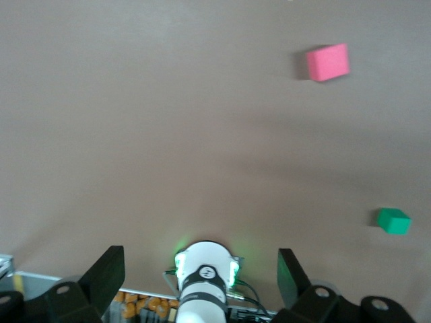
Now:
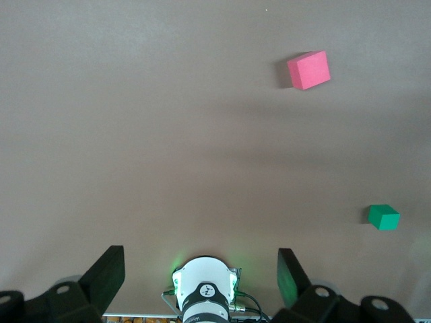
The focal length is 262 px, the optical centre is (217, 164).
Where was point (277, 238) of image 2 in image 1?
[281, 234]
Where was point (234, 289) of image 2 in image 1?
[235, 277]
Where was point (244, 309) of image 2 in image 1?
[242, 297]
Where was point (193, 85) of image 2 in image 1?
[212, 70]
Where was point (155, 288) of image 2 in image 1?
[158, 267]
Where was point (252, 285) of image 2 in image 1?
[253, 276]
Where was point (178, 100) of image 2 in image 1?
[196, 84]
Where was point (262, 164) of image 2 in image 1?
[273, 155]
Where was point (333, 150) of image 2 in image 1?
[346, 147]
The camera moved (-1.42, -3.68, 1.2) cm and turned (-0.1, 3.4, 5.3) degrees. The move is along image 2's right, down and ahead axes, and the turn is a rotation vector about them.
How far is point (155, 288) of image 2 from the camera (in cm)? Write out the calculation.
Same point in image 1: (158, 267)
Lens distortion: small
Corrected for the turn = (158, 267) rotated by (0.1, -3.4, -5.3) degrees = (151, 274)
Disparity in y = 274 − 288 = -14 px
Pixels from centre = 274 − 164 = 110 px
Depth = (focal length × move down − pixels from centre × move ahead) ÷ disparity = (262 × (-3.68) − 110 × 1.2) ÷ (-14) = (-964.16 − 132) ÷ (-14) = -1096.16 ÷ (-14) = 78.3 cm
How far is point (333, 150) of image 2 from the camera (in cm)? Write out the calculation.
Same point in image 1: (346, 147)
Lens distortion: small
Corrected for the turn = (346, 147) rotated by (0.1, -3.4, -5.3) degrees = (325, 136)
Disparity in y = 136 − 150 = -14 px
Pixels from centre = 136 − 164 = -28 px
Depth = (focal length × move down − pixels from centre × move ahead) ÷ disparity = (262 × (-3.68) − (-28) × 1.2) ÷ (-14) = (-964.16 − (-33.6)) ÷ (-14) = -930.56 ÷ (-14) = 66.5 cm
